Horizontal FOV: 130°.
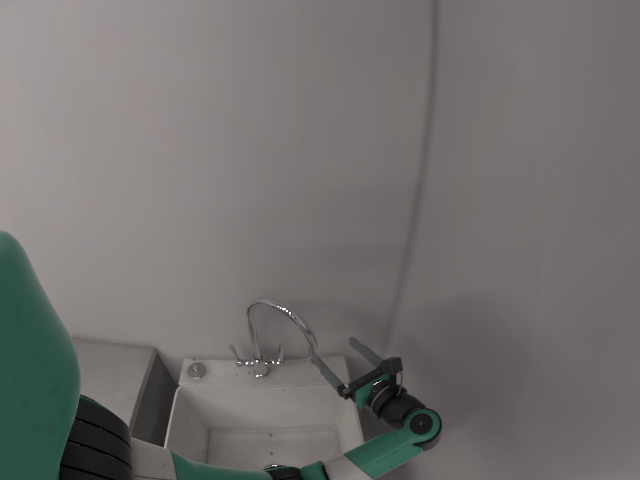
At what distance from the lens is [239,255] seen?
2.196 ft

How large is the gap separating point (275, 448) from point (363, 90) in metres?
1.153

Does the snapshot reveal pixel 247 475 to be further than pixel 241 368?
No

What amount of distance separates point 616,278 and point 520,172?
194mm

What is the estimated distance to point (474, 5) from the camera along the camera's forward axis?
30.8 cm

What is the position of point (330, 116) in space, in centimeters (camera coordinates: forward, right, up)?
(53.2, 2.1, 24.9)

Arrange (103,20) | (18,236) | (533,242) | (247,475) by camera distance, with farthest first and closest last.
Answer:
(18,236)
(103,20)
(533,242)
(247,475)

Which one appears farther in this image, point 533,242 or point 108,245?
point 108,245

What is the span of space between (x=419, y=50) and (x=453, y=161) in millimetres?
251

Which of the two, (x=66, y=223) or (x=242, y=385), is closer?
(x=66, y=223)

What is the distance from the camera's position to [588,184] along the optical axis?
0.652ft

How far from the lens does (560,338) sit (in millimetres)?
236

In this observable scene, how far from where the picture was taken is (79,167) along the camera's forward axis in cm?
49.7

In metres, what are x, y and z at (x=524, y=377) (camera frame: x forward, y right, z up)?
(0.287, 0.284, -0.191)

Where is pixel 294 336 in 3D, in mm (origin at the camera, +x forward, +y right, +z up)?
(834, -79, -297)

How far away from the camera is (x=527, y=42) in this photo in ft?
0.770

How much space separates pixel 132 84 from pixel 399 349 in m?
0.968

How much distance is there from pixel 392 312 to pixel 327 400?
370mm

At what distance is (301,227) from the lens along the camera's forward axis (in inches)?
25.61

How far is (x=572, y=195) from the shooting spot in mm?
224

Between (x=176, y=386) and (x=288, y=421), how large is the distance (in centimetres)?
46.7

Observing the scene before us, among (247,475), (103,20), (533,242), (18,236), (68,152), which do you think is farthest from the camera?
(18,236)

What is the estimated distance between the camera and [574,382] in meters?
0.200
